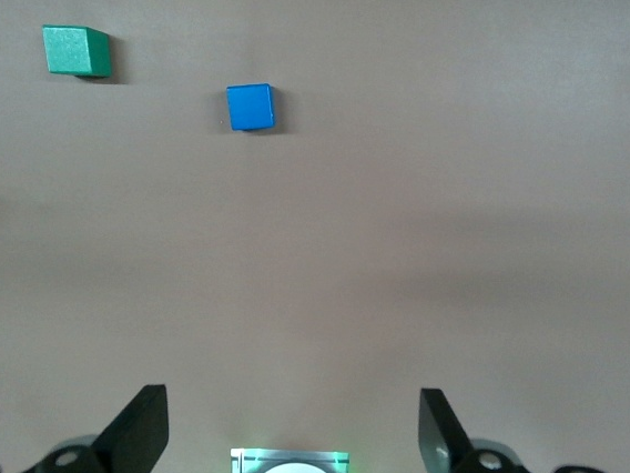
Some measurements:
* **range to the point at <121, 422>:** 12.5 centimeters
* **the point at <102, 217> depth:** 59.1 centimeters
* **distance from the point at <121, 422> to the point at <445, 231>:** 53.7 centimeters
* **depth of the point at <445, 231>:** 60.1 centimeters
